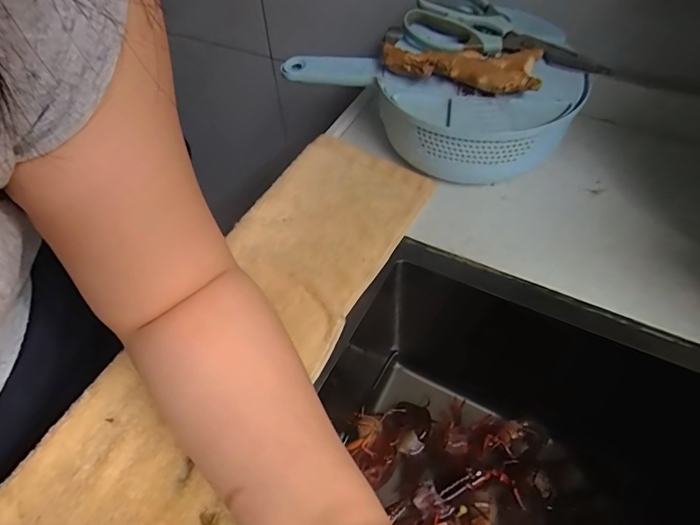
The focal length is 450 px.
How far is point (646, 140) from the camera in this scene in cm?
48.8

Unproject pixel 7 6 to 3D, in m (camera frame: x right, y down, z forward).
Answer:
(-0.110, -0.082, 0.139)

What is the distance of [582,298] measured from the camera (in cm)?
37.9

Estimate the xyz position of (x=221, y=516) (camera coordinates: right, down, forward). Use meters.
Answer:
(-0.082, 0.162, 0.282)

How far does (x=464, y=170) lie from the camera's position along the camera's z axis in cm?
43.4

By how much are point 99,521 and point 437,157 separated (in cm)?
38.9

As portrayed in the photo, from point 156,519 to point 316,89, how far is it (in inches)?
22.56

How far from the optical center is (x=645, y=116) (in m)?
0.49

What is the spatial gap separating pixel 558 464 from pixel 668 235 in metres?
0.25

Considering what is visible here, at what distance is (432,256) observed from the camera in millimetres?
414

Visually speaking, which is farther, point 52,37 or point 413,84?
point 413,84

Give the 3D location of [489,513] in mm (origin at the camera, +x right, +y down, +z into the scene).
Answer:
(130, 237, 429)

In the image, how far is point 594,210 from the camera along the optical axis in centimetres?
43.9

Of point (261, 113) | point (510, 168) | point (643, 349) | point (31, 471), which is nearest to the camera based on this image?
point (31, 471)

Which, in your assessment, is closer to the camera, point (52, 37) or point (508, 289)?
point (52, 37)

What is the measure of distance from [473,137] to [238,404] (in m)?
0.29

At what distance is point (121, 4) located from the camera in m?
0.17

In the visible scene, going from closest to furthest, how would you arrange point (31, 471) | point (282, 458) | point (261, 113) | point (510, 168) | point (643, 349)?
point (282, 458)
point (31, 471)
point (643, 349)
point (510, 168)
point (261, 113)

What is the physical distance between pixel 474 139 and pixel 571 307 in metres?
0.16

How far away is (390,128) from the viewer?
1.511ft

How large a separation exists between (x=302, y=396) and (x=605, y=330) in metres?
0.25

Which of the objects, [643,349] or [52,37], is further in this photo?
[643,349]

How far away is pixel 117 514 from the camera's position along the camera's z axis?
0.922 feet
